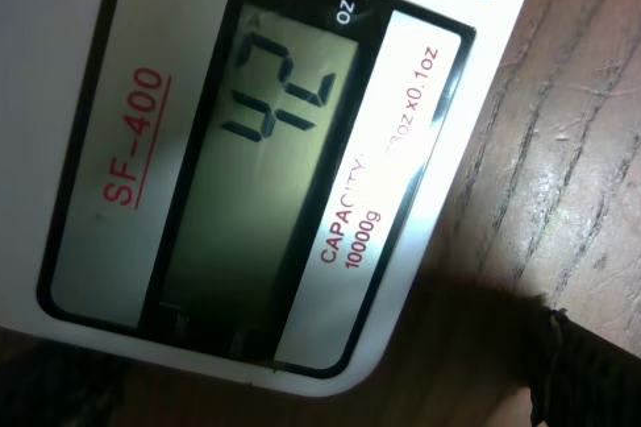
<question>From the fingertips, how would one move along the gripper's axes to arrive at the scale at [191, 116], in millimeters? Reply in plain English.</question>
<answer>22mm to the left, 52mm up and 3mm back, relative to the hand.</answer>
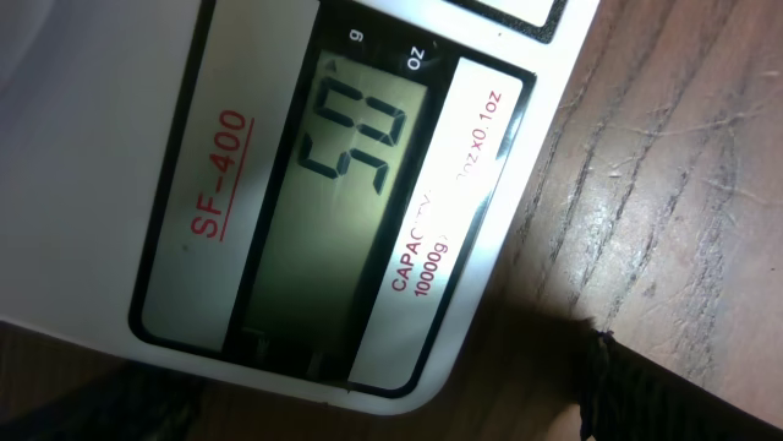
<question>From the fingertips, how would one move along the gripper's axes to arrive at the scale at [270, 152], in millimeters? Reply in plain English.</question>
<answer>21mm to the left, 52mm up and 3mm back, relative to the hand.</answer>
